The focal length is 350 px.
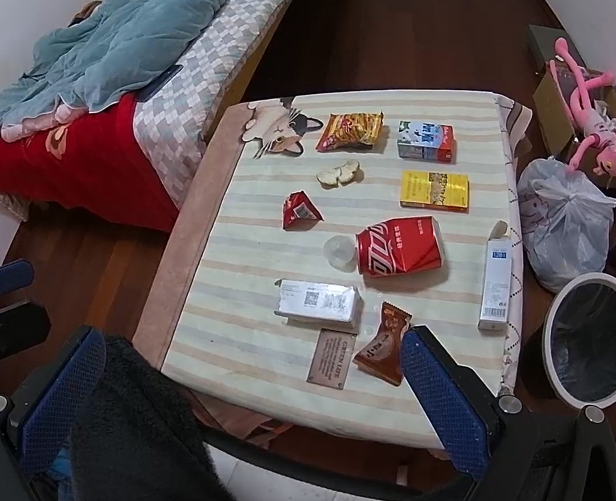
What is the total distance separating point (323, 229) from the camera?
517mm

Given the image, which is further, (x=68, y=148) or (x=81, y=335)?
(x=68, y=148)

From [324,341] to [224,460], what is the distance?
0.220 meters

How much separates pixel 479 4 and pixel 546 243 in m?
1.343

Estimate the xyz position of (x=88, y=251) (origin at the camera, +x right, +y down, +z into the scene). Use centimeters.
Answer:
(-90.4, 1.4, 125.8)

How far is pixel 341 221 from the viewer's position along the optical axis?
0.513 metres

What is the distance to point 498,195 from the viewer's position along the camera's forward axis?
45.4cm

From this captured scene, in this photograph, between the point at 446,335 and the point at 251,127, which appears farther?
the point at 251,127

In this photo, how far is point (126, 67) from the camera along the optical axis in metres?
0.732

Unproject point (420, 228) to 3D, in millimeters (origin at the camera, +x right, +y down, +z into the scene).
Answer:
(138, -25, 416)

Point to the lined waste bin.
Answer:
(595, 347)

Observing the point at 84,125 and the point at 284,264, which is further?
the point at 84,125

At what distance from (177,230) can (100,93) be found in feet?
1.640

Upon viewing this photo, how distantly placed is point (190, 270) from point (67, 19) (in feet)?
7.082

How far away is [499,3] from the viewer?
126.7 centimetres

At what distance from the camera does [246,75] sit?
910 millimetres

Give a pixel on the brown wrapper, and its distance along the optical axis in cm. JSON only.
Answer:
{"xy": [381, 342], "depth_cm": 40.1}

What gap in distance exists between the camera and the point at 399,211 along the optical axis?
0.492 m

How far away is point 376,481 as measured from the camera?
39.0 centimetres
